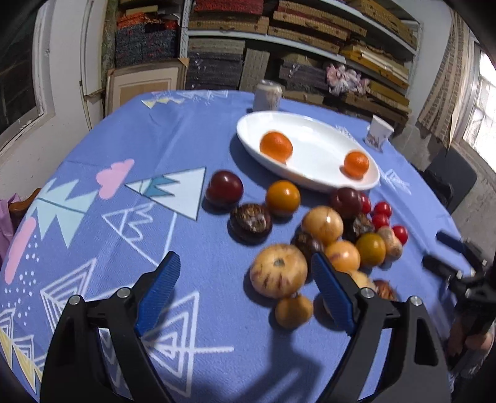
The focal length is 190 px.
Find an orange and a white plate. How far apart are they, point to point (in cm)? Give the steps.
Orange: pixel (276, 146), depth ≈ 24.0 cm
White plate: pixel (321, 148), depth ≈ 34.0 cm
Offset in the image plane ≈ 11.2 cm
Depth offset = 34.0 − 24.0 = 10.0 cm
Total distance = √(offset in the image plane² + depth offset²) = √(11.2² + 10.0²) = 15.0 cm
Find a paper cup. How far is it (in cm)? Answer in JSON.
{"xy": [379, 132], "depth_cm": 39.0}
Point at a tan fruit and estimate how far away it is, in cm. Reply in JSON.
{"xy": [278, 272], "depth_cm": 13.0}
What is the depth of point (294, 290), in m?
0.13
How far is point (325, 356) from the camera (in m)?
0.11
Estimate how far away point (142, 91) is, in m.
1.03
